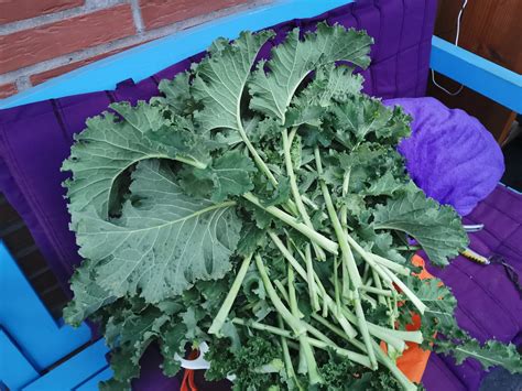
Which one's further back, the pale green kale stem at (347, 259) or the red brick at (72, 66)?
the red brick

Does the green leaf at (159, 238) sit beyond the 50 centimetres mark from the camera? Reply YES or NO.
YES

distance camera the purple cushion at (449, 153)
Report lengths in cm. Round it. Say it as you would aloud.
one hundred forty centimetres

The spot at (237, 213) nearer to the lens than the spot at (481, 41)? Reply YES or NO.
YES

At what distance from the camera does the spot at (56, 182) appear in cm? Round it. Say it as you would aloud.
one hundred ten centimetres

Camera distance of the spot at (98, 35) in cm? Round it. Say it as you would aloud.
one hundred twenty-eight centimetres

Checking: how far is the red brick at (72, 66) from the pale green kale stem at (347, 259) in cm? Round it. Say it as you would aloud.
sixty-four centimetres

